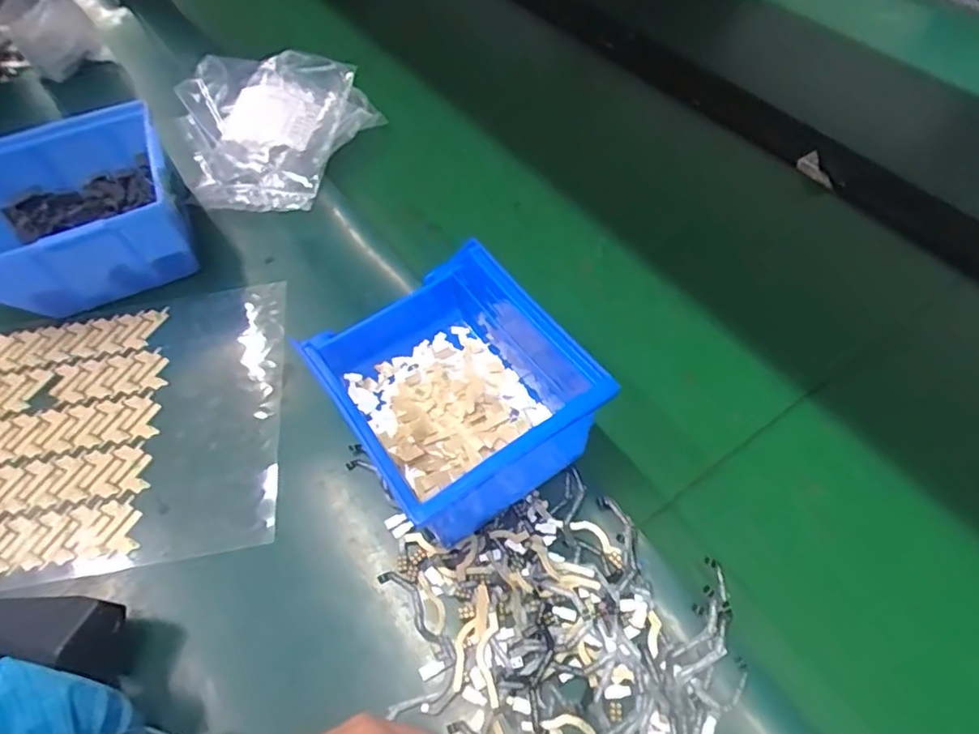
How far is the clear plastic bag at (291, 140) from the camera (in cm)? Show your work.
Endpoints: (177, 121), (386, 121)
Actual span ≈ 16.1 cm
Span in the image = 386 - 177 = 209 px
Focal length ≈ 610 px
Depth = focal length · actual span / span in the image = 610 · 16.1 / 209 = 47.0 cm
